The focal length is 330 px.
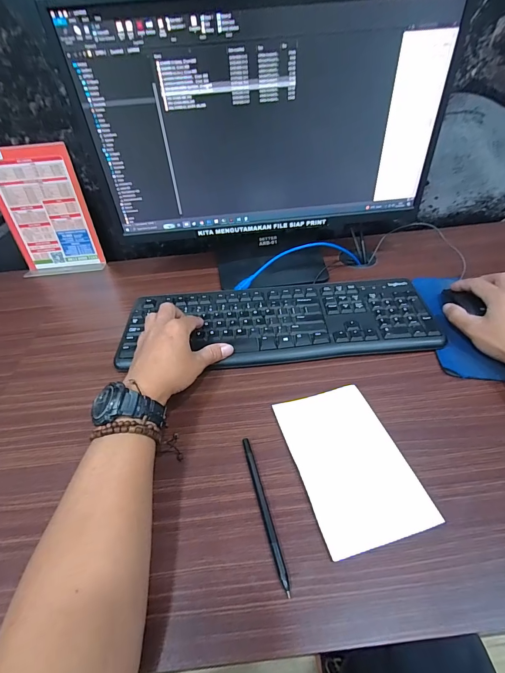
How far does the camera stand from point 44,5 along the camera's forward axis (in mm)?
369

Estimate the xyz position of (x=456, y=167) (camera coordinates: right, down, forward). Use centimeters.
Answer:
(39.1, -32.3, 63.7)

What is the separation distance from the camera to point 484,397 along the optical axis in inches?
15.13

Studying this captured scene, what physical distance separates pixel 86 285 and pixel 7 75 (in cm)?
32.4

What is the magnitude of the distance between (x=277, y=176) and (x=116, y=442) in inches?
17.16

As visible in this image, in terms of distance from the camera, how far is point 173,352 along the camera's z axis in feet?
1.204

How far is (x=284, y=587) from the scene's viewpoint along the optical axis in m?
0.266

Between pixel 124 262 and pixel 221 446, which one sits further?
pixel 124 262

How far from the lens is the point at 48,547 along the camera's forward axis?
236 mm

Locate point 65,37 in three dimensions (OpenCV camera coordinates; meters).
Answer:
(-0.218, -0.349, 0.388)

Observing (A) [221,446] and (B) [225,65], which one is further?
(B) [225,65]

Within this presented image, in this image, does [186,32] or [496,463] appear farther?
[186,32]

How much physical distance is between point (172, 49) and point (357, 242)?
392 millimetres

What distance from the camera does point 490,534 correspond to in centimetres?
28.8

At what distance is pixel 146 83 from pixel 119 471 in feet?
1.501

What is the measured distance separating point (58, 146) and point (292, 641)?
2.344ft

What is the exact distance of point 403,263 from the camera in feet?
2.018

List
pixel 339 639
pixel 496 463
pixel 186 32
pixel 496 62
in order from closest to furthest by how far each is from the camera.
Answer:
pixel 339 639 < pixel 496 463 < pixel 186 32 < pixel 496 62

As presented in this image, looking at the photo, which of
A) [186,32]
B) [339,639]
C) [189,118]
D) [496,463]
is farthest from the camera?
[189,118]

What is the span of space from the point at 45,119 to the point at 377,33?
19.59 inches

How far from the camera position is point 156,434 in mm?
315

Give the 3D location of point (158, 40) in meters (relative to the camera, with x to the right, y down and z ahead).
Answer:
(-0.112, -0.352, 0.395)

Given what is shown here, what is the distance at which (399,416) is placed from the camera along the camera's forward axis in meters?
0.373
